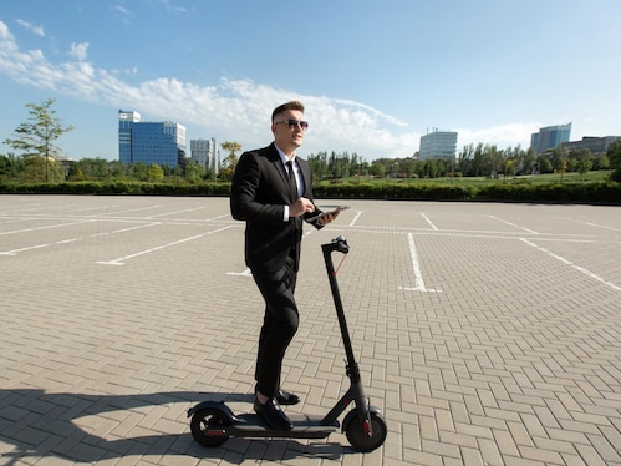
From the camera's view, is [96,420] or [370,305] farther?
[370,305]

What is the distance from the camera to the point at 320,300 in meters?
5.21

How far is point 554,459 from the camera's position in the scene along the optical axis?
234cm

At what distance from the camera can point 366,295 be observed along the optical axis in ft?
18.1

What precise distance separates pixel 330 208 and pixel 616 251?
10650 mm

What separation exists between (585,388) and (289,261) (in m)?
2.85

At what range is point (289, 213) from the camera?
6.59 feet

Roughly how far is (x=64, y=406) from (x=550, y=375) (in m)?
4.11

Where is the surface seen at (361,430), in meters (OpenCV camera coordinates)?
(0.31, 1.24, 2.29)

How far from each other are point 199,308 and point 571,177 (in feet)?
259

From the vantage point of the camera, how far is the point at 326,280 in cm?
628

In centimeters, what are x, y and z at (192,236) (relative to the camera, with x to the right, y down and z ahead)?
(-358, 9, 1046)

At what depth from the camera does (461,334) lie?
422 cm

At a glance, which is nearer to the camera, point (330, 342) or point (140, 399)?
point (140, 399)

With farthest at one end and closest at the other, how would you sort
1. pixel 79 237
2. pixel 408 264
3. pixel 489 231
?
pixel 489 231 > pixel 79 237 > pixel 408 264

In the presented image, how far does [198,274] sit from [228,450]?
4.39 metres

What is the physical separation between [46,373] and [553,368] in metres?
4.66

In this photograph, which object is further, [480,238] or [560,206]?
[560,206]

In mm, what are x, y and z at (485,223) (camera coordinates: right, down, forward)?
(7038, -394, 14815)

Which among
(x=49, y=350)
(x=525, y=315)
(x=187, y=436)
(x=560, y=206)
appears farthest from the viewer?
(x=560, y=206)

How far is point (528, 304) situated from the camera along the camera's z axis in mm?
5329

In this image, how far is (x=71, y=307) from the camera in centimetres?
460

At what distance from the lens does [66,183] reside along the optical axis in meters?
29.9
